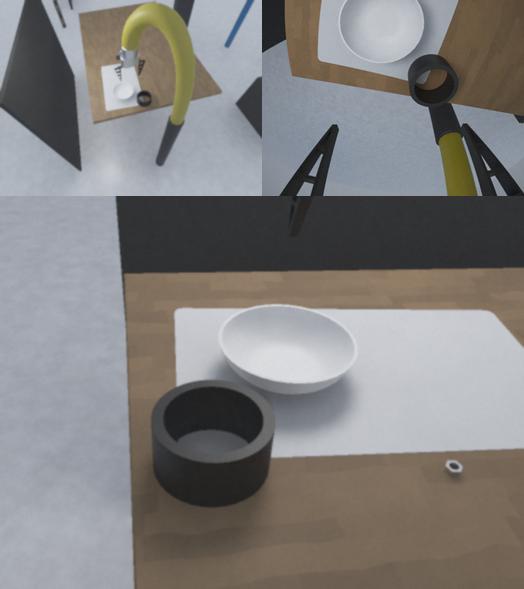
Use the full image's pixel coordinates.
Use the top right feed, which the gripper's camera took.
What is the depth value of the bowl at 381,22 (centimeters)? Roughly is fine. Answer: 22 cm
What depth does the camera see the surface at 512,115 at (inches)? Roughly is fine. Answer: 61 in
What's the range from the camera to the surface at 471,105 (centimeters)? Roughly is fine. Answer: 34 cm
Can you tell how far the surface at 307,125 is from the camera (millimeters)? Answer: 1779 mm
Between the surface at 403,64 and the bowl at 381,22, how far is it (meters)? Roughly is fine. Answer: 0.09 m
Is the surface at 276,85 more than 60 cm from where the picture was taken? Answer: yes
